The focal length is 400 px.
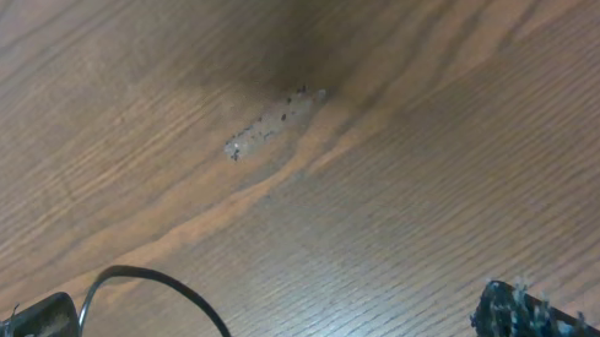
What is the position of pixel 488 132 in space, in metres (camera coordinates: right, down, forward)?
(0.119, -0.022, 0.264)

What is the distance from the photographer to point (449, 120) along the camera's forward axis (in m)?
0.268

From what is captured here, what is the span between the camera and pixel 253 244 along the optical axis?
0.277 metres

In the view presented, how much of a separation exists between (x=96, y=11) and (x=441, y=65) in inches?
10.64

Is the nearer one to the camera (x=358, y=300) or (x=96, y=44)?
(x=358, y=300)

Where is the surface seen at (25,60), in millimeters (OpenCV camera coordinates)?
(-234, -92, 322)

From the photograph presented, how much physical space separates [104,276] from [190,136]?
12.7 centimetres

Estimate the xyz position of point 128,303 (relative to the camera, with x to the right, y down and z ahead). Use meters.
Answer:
(-0.130, 0.102, 0.285)

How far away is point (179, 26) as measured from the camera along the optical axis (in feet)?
1.000

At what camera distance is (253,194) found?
0.281m

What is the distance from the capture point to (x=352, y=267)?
266 mm

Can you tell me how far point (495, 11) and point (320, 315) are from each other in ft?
0.753

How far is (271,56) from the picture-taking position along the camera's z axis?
291mm

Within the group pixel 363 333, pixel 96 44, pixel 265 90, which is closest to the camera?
pixel 363 333

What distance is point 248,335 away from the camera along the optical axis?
0.886ft

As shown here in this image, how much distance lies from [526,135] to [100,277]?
315 mm

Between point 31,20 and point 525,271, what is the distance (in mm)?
421

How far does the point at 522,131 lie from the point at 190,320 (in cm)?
25.5

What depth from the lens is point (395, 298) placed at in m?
0.260

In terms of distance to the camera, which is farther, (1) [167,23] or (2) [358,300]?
(1) [167,23]

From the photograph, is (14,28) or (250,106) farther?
(14,28)

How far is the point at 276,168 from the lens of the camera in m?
0.281

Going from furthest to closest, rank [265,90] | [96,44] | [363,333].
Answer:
[96,44], [265,90], [363,333]
